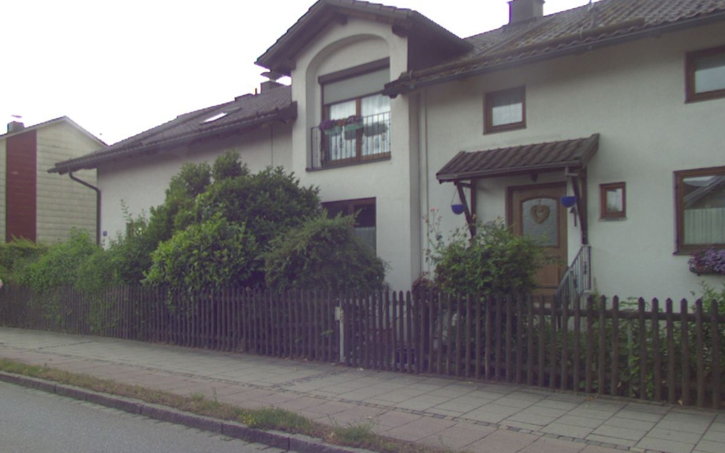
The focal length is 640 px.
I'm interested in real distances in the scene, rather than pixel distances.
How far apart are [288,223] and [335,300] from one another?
350 cm

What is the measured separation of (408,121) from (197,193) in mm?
4549

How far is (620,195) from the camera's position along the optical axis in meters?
12.8

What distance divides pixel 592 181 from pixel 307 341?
5643 mm

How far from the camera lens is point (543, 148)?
11.6 meters

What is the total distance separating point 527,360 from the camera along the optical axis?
24.7 feet

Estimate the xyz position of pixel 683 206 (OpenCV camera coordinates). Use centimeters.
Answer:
(487, -28, 1081)

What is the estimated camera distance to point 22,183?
2771 cm

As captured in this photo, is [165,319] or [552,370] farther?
[165,319]

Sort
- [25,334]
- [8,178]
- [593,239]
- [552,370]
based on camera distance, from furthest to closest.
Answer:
[8,178] > [25,334] > [593,239] > [552,370]

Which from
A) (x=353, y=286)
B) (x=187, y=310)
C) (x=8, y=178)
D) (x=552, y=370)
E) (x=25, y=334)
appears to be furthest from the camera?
(x=8, y=178)

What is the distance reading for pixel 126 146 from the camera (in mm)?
18434

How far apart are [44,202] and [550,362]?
89.7ft

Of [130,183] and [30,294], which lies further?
[130,183]

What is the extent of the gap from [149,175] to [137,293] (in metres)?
7.20

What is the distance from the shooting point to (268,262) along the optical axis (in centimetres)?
971

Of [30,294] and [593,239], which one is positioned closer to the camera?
[593,239]

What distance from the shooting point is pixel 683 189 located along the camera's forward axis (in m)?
10.8

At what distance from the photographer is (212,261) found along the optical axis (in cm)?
1063

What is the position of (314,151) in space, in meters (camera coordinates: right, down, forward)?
(-1.13, -1.68, 14.68)

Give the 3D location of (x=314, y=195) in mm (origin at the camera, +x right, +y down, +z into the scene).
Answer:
(-1014, -642, 13333)

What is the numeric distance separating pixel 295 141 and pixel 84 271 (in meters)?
5.47

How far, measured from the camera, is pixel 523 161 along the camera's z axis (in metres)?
11.2
